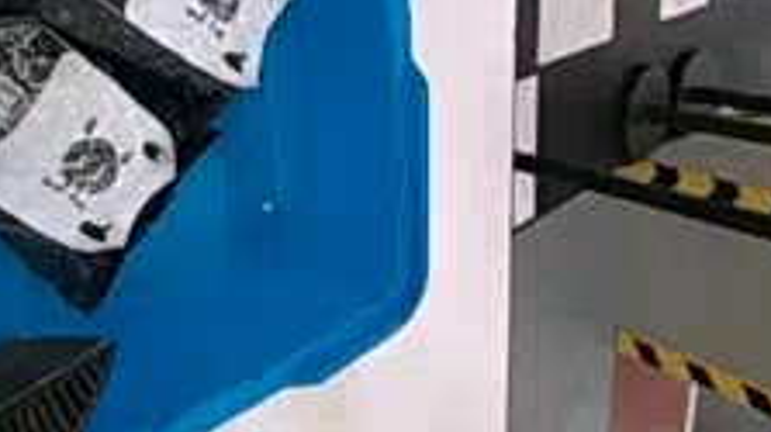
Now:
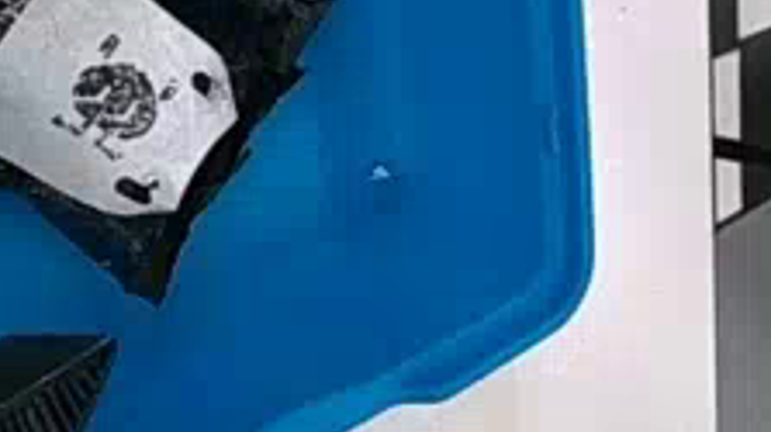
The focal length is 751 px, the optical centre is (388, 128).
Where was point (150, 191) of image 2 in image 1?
[105, 232]
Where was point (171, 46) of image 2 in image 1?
[133, 124]
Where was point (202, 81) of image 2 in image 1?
[151, 148]
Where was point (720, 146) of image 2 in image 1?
[520, 161]
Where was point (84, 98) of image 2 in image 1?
[68, 165]
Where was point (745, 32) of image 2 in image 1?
[544, 60]
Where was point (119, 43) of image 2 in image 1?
[97, 123]
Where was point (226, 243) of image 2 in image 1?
[143, 264]
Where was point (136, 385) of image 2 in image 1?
hidden
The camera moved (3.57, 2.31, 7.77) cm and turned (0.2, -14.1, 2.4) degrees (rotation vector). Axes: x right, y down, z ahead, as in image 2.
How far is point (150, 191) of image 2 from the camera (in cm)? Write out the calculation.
Match in image 1: (105, 232)
Lens distortion: small
Corrected for the turn = (105, 232) rotated by (-0.2, 14.1, -2.4) degrees = (306, 236)
Parallax in x = 306 − 150 = 156 px
Pixels from centre = 306 − 388 = -82 px
Depth = (focal length × move right − pixels from centre × move ahead) ÷ parallax = (751 × 3.57 − (-82) × 7.77) ÷ 156 = (2681.07 − (-637.14)) ÷ 156 = 3318.21 ÷ 156 = 21.3 cm
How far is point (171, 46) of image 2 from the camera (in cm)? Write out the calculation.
Match in image 1: (133, 124)
Lens distortion: small
Corrected for the turn = (133, 124) rotated by (-0.2, 14.1, -2.4) degrees = (327, 133)
Parallax in x = 327 − 171 = 156 px
Pixels from centre = 327 − 388 = -61 px
Depth = (focal length × move right − pixels from centre × move ahead) ÷ parallax = (751 × 3.57 − (-61) × 7.77) ÷ 156 = (2681.07 − (-473.97)) ÷ 156 = 3155.04 ÷ 156 = 20.2 cm
